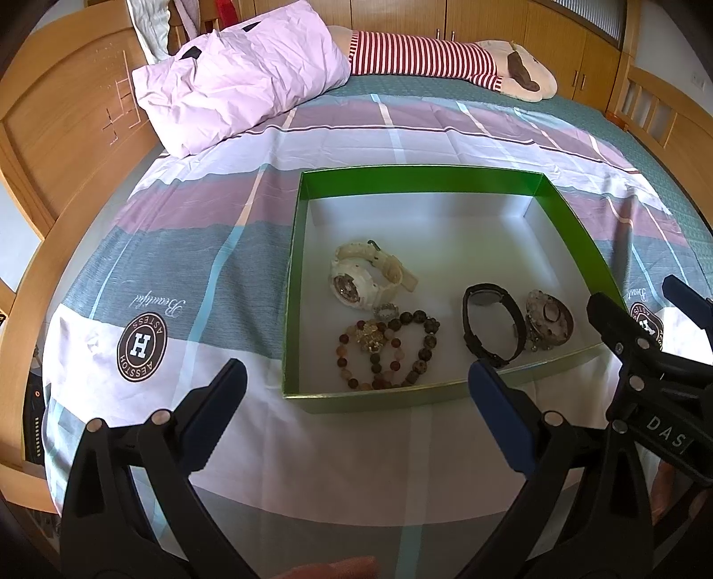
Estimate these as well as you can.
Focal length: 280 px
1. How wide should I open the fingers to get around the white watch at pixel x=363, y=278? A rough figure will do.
7 centimeters.
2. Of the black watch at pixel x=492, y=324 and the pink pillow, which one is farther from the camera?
The pink pillow.
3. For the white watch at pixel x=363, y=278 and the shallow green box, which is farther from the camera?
The white watch.
